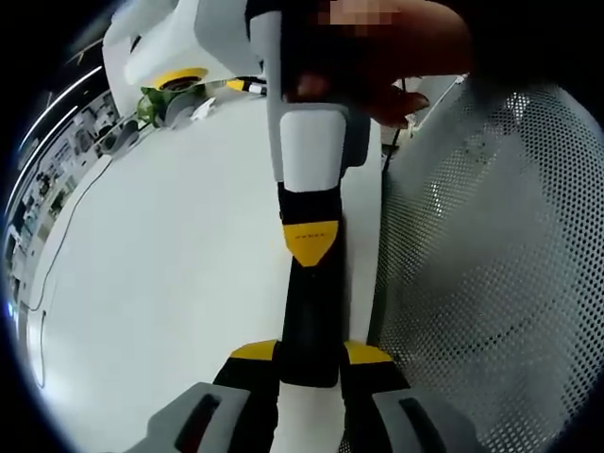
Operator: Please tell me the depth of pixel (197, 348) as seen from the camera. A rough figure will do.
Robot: 5 in
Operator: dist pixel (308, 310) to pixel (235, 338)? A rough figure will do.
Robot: 2 in
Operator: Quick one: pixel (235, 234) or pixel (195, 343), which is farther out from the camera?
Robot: pixel (235, 234)
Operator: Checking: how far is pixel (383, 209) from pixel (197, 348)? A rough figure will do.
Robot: 8 in
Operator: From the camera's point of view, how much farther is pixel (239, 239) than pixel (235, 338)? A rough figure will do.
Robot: 2 in
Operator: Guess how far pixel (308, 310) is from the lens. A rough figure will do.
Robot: 5 in
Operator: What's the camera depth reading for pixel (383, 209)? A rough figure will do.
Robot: 8 in
